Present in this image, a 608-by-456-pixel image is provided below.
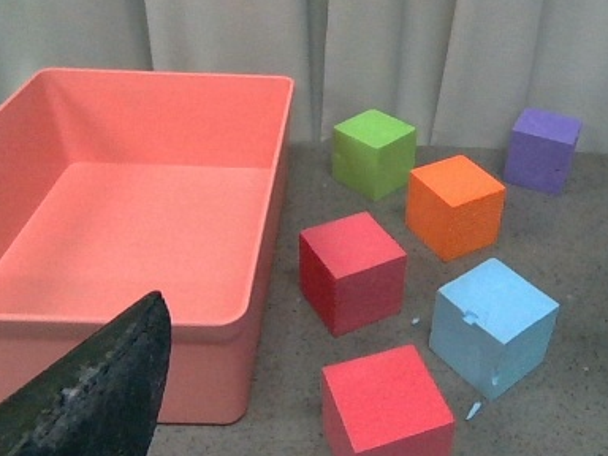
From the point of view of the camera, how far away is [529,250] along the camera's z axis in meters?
0.56

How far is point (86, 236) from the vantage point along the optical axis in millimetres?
582

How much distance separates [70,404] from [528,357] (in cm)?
39.9

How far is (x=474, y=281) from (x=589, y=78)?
34.9cm

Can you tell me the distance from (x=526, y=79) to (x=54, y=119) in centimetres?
48.5

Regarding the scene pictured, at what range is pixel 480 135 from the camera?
0.70 meters

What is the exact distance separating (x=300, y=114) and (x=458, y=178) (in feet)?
0.77

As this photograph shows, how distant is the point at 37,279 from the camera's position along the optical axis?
0.54m

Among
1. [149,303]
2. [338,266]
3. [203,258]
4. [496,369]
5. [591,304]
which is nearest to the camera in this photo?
[149,303]

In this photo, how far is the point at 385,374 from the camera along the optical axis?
37.2 centimetres

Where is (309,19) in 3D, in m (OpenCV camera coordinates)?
(0.006, -0.221, 0.664)

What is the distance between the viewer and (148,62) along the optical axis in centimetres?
71.9

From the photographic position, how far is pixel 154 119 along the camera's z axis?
2.129 feet

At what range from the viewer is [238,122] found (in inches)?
25.37

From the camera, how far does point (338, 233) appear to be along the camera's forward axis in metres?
0.48

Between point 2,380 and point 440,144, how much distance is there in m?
0.50

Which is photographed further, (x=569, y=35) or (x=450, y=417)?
(x=569, y=35)

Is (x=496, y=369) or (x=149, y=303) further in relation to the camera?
(x=496, y=369)

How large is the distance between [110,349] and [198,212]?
0.53 meters

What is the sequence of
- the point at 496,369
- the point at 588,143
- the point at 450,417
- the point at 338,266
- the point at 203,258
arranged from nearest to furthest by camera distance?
the point at 450,417
the point at 496,369
the point at 338,266
the point at 203,258
the point at 588,143

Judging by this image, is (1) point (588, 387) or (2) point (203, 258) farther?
(2) point (203, 258)

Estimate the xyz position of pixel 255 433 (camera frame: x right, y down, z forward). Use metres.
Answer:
(-0.030, 0.130, 0.412)

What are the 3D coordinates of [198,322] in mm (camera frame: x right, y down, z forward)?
(-55, 50, 346)
